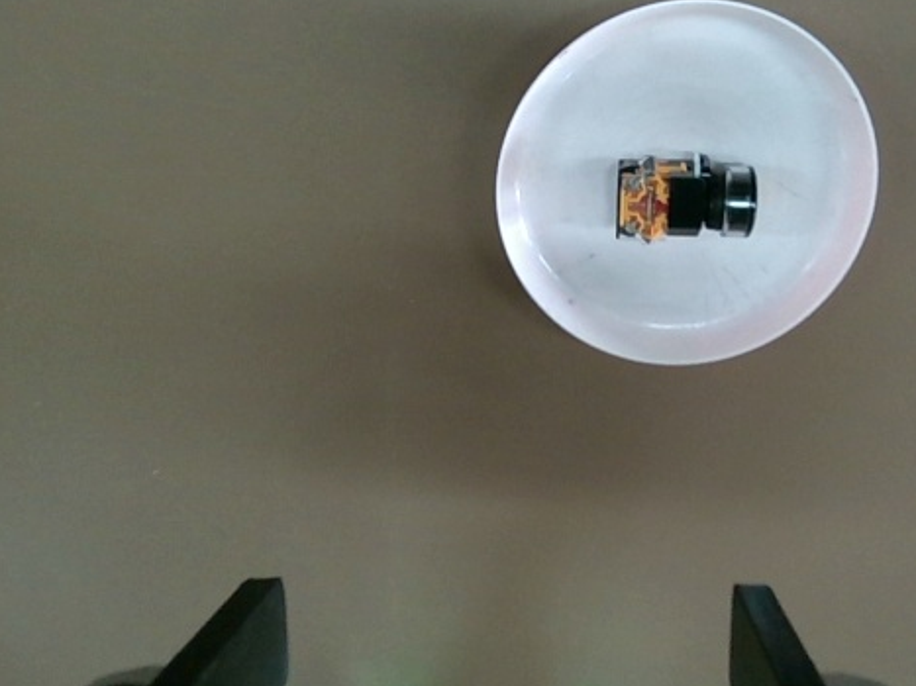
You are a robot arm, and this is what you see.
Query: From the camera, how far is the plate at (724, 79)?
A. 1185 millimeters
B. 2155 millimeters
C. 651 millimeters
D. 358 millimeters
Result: D
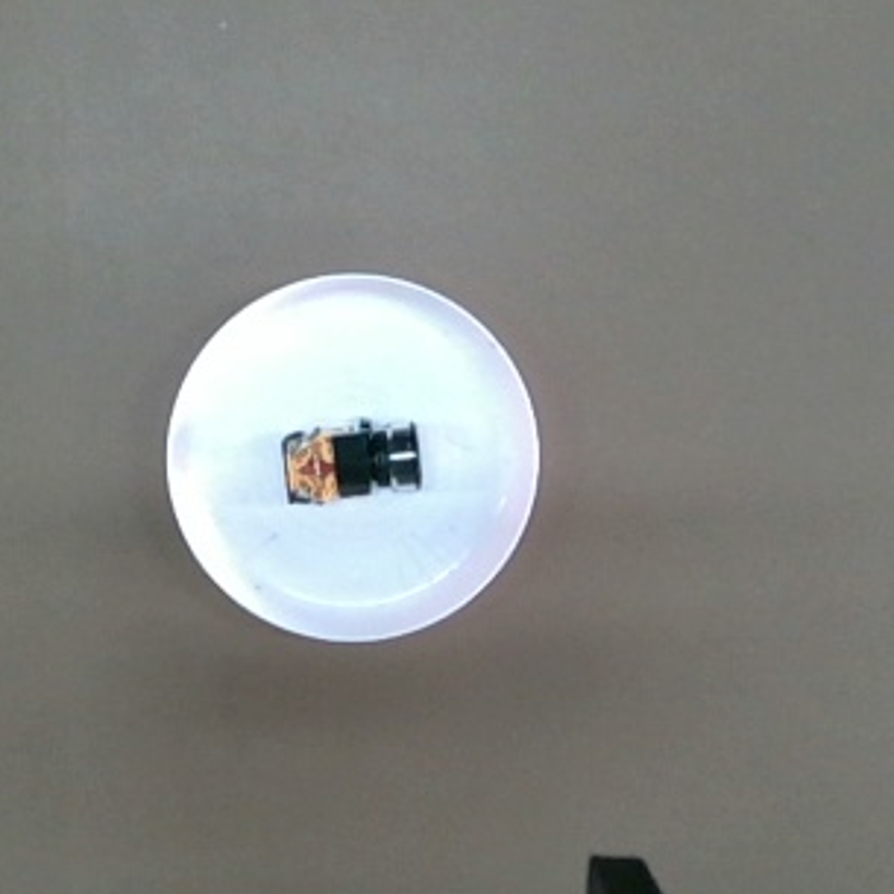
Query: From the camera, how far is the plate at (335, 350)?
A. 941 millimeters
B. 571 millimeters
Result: B
